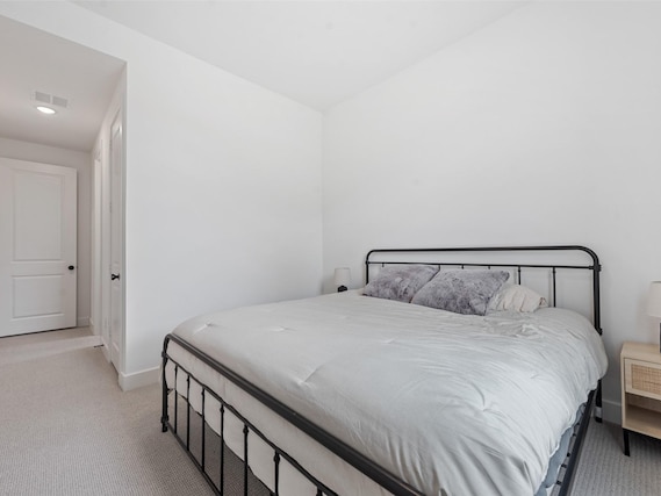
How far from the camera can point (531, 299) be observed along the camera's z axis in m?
2.00

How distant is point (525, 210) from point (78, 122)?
15.2 ft

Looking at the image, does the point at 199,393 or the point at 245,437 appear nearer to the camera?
the point at 245,437

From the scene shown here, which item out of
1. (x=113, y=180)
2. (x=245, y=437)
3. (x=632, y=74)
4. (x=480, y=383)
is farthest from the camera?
(x=113, y=180)

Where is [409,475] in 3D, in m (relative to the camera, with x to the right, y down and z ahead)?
(0.17, 0.48, 0.67)

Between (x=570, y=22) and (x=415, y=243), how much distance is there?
188 centimetres

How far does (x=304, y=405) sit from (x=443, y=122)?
269cm

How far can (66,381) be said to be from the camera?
2548mm

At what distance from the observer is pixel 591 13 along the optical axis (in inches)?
81.1

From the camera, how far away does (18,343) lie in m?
3.60

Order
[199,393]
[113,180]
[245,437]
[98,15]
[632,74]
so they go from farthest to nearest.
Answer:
[113,180] > [98,15] > [632,74] > [199,393] > [245,437]

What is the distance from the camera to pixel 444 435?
0.69 m

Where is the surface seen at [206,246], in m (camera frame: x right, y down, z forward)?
(-1.15, -0.01, 2.88)

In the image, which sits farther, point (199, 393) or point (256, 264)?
point (256, 264)

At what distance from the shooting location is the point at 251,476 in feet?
4.87

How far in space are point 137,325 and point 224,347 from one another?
1586 millimetres

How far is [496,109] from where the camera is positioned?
250 centimetres

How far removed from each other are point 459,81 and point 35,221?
5.34 m

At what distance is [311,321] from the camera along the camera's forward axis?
1628 mm

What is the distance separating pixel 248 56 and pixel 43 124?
2726 mm

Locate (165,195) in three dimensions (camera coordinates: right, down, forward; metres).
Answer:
(-1.39, -0.44, 2.63)

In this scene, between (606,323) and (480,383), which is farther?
(606,323)

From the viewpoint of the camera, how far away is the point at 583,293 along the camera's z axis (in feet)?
6.85
